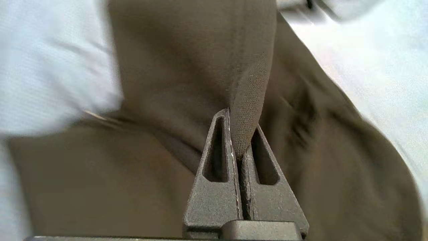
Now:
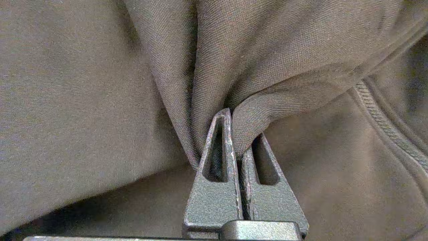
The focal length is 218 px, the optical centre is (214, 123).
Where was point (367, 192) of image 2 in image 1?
out of view
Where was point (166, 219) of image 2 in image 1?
out of view
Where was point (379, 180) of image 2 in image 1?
out of view
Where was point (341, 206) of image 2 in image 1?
out of view
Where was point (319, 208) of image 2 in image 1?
out of view
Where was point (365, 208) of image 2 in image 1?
out of view
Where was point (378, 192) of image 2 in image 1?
out of view
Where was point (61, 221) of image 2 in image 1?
out of view
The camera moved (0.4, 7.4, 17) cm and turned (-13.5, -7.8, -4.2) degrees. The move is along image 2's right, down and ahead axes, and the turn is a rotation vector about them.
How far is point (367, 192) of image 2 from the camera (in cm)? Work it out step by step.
Match in image 1: out of view, so can't triangulate
Depth ≈ 15.4 cm
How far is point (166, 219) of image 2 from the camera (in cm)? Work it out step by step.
Match in image 1: out of view, so can't triangulate
Depth ≈ 13.7 cm
